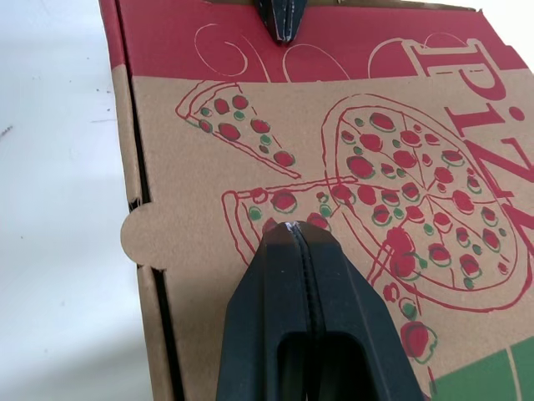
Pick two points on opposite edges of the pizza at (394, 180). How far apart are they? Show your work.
Real span ≈ 9.6 cm
Edges: (344, 98), (473, 310)
Span in pixels = sqrt((473 - 344)^2 + (310 - 98)^2) = 248 px
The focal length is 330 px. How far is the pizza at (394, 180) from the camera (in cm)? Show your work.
Distance = focal length * real span / span in pixels = 330 * 9.6 / 248 = 12.8 cm
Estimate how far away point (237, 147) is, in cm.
11.6
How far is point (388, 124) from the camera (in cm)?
14.3
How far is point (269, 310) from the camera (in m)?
0.06
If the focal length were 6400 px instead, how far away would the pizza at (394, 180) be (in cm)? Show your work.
Distance = focal length * real span / span in pixels = 6400 * 9.6 / 248 = 247.7 cm
